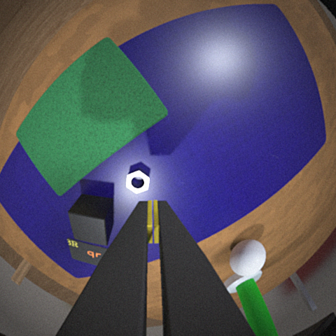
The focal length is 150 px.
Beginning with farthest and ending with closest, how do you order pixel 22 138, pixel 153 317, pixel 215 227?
pixel 153 317 → pixel 215 227 → pixel 22 138

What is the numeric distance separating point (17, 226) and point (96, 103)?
0.263 metres

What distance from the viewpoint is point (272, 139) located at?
142 millimetres

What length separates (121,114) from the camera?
8.7 centimetres

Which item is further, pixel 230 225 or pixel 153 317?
pixel 153 317

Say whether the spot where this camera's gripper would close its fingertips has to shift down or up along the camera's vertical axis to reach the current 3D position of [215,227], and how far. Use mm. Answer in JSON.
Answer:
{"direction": "down", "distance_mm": 49}

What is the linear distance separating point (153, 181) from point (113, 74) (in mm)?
99

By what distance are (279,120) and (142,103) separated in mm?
156

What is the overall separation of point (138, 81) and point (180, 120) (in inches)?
2.13

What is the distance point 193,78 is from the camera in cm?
11.3

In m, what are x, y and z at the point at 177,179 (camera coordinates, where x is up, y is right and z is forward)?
(-0.011, 0.009, 0.144)

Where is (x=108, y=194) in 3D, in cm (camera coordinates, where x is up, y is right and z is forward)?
(-2.7, -6.0, 14.1)

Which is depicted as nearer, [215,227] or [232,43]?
[232,43]

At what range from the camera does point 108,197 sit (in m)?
0.141

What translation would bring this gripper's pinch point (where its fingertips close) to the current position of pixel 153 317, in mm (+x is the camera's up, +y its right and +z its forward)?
(-466, -17, 220)

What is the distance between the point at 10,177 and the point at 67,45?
0.593 feet

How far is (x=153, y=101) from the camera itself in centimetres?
8.7

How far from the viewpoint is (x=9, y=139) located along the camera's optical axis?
0.338 ft

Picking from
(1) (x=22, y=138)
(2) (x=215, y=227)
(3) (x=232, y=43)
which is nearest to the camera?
(1) (x=22, y=138)

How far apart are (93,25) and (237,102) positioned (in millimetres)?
158

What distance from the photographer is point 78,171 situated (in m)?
0.096

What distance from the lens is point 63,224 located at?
0.490 ft

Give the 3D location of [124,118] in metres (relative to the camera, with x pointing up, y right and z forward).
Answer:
(0.031, -0.027, 0.088)

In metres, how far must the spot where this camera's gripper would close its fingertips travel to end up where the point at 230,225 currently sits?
0.135

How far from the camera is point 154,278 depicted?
0.670 feet

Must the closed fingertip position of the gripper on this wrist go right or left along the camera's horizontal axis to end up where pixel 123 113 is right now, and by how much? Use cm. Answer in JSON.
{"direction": "left", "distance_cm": 1.8}

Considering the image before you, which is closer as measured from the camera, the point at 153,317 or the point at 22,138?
the point at 22,138
